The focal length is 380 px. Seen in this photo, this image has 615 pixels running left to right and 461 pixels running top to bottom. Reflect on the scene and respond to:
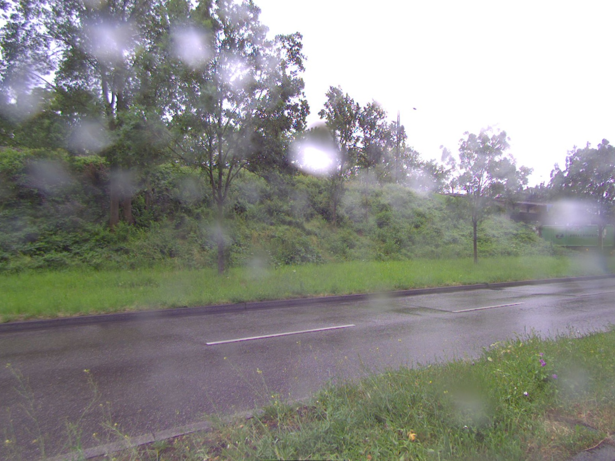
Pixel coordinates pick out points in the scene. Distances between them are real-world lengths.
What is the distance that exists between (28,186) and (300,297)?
14.0 metres

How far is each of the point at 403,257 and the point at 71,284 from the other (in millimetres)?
15877

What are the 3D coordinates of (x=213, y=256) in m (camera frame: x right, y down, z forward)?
(-4.06, 1.08, 16.23)

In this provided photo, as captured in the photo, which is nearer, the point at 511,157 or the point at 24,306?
the point at 24,306

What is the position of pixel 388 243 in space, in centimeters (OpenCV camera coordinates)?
(474, 72, 2223)

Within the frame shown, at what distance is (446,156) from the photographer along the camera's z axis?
2148 cm

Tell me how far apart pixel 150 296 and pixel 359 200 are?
2063cm

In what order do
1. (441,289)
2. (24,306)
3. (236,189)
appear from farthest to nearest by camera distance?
1. (236,189)
2. (441,289)
3. (24,306)

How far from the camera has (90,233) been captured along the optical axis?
1557 cm

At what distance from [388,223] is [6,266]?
2061 centimetres

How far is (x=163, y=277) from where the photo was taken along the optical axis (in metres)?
12.4

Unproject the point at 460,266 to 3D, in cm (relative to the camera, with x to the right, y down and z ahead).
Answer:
(718, 160, 1785)

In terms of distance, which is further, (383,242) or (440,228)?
(440,228)

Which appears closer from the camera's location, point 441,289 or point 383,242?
point 441,289

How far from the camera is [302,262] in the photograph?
1698 cm

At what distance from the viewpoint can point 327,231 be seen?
22.3 meters

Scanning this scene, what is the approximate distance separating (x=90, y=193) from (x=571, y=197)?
107ft

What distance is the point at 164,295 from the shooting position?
370 inches

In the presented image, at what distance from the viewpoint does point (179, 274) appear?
12.8m

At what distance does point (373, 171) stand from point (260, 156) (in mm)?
70372

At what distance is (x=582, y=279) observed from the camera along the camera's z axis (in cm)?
1930

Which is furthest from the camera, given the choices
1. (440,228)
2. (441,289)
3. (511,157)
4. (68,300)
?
(440,228)

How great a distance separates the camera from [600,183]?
27545mm
